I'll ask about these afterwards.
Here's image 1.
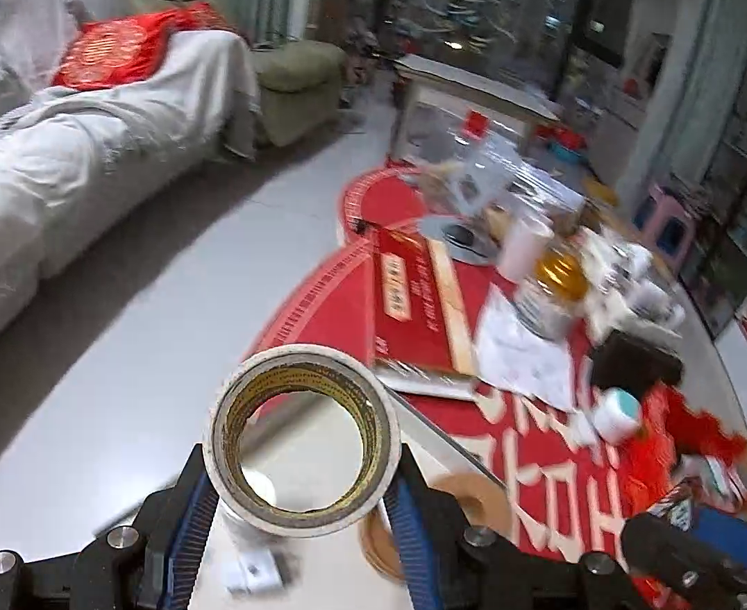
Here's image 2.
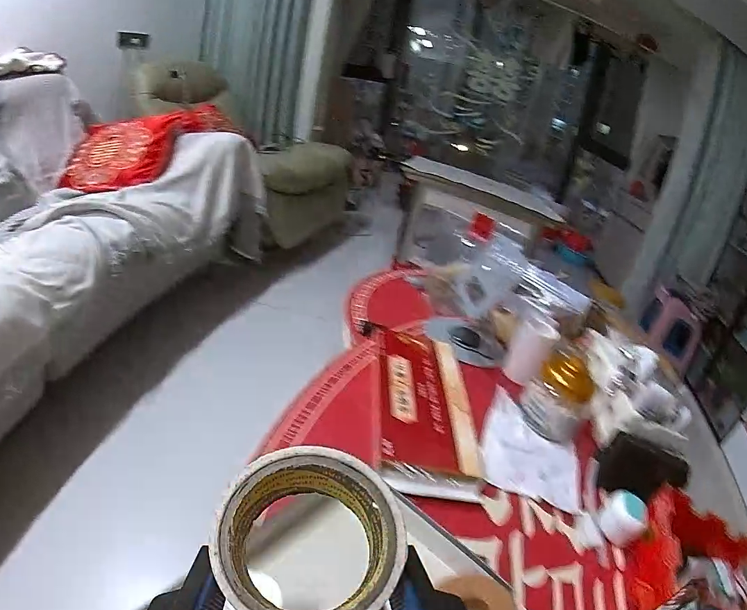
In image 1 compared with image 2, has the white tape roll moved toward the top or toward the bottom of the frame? toward the top
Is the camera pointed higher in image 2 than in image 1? yes
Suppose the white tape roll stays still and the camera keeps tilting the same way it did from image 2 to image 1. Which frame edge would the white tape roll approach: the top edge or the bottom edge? the top edge
